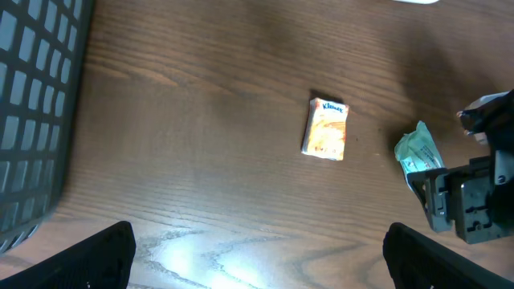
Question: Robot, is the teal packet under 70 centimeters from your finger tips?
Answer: Yes

